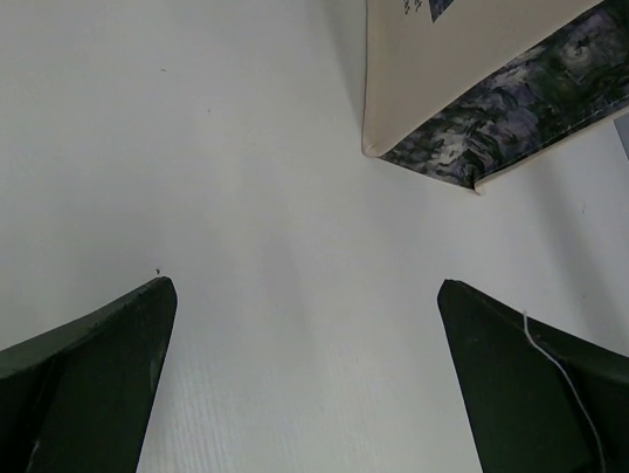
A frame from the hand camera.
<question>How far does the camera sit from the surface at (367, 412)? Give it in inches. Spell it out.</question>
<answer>Fourteen inches</answer>
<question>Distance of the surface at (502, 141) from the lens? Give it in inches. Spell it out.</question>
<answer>Seventeen inches</answer>
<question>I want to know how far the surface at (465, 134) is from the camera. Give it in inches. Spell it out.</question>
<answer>Eighteen inches</answer>
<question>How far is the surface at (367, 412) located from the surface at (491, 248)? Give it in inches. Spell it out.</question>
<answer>Nine inches</answer>
